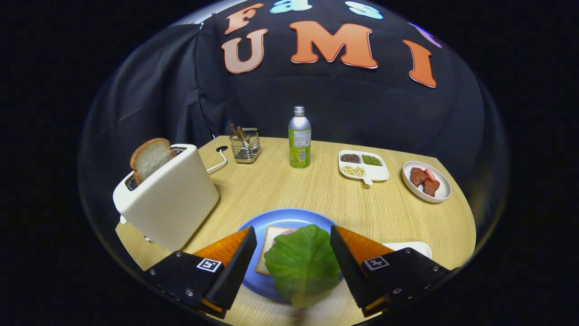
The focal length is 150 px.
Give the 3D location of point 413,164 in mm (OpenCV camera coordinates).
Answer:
(436, -19, 405)

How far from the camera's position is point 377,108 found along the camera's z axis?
19.85 inches

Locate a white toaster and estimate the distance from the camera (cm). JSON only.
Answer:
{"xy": [173, 204], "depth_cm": 18.6}

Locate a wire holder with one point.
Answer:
[245,146]

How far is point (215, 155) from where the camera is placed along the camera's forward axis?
535 mm

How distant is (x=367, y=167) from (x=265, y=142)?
1.414 ft

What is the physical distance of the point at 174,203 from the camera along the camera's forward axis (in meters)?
0.187

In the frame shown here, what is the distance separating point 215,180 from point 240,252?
365 millimetres

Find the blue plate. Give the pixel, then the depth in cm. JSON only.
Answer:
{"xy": [289, 216], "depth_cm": 27.4}

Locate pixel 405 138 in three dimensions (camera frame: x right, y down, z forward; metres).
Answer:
(0.521, -0.161, 0.529)

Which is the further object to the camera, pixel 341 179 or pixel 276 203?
pixel 341 179

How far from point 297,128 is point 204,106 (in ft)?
2.663

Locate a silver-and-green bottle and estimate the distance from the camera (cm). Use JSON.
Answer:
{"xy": [299, 138], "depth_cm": 39.1}

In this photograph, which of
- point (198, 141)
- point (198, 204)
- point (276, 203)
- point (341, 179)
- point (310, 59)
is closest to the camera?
point (198, 204)

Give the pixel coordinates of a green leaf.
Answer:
(302, 265)

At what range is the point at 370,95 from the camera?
1.578 feet

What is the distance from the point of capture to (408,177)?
36.5 centimetres

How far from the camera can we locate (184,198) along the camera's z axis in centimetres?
21.2

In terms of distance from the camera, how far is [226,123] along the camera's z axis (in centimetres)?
92.5

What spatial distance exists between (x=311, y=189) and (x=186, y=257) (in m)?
0.333

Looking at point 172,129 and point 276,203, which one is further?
point 172,129

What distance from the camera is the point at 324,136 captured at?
68.6 centimetres

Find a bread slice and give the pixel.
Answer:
[268, 244]
